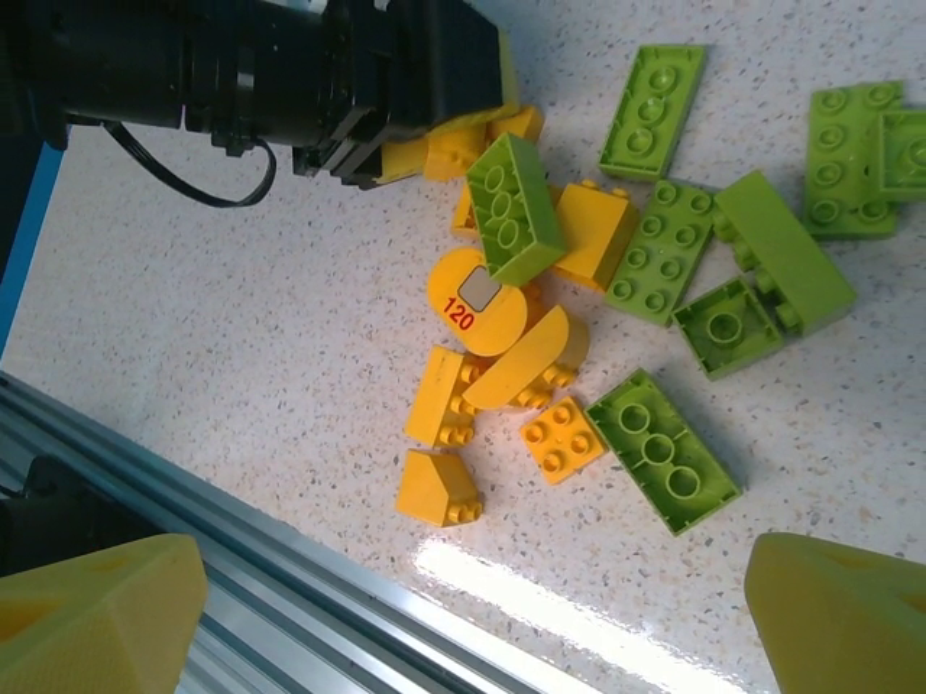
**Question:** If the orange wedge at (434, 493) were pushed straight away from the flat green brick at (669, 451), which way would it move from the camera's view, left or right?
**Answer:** Left.

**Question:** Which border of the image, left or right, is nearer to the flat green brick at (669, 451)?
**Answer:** Right.

